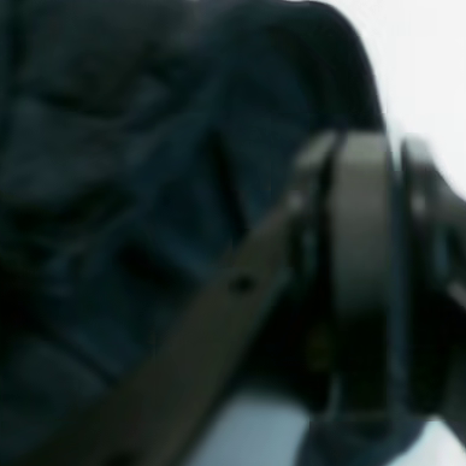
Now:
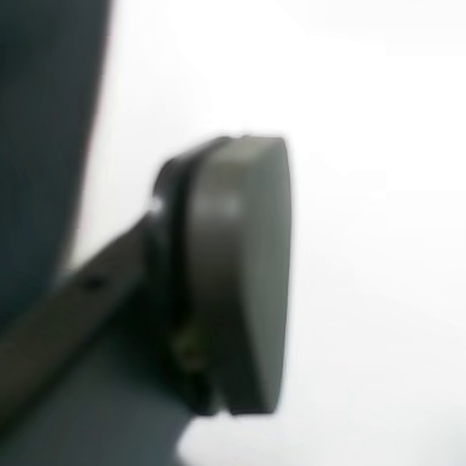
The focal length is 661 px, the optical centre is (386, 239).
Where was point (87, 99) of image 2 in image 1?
out of view
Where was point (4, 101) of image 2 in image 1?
out of view
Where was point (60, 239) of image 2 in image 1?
out of view
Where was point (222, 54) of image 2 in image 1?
out of view
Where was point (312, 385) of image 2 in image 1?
out of view
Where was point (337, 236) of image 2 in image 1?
out of view
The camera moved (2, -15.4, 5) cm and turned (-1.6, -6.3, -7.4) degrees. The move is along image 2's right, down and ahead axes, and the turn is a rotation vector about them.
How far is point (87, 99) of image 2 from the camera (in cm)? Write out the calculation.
In image 1: out of view, so can't triangulate
Depth by eye ≈ 19.9 cm
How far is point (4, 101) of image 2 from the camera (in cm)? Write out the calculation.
In image 1: out of view, so can't triangulate
Depth by eye ≈ 19.6 cm
